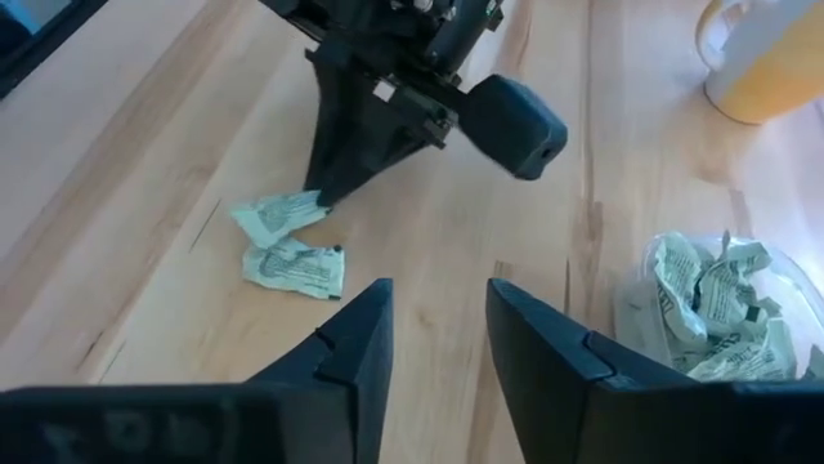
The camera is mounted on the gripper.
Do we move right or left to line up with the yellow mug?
Right.
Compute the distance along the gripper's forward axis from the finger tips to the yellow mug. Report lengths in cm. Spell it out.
Twenty-three centimetres.
